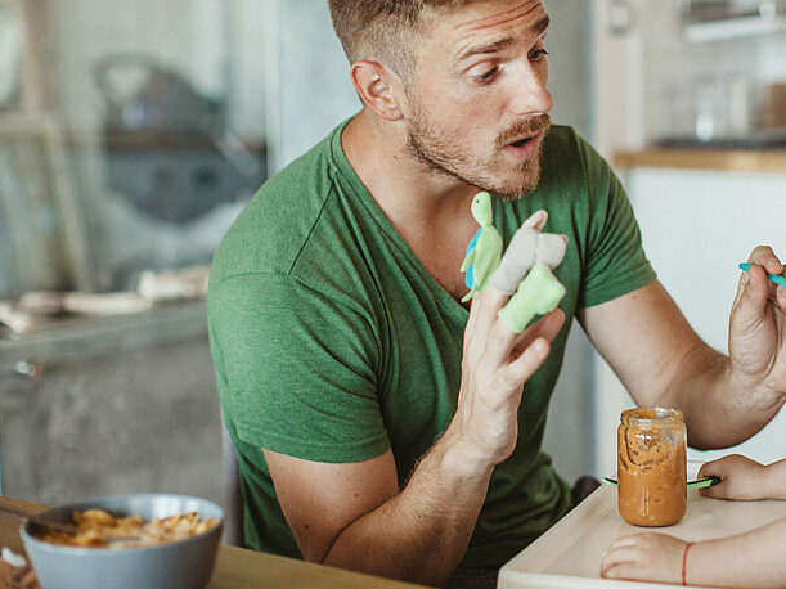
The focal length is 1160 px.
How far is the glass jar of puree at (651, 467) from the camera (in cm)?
112.9
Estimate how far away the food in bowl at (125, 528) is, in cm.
83.2
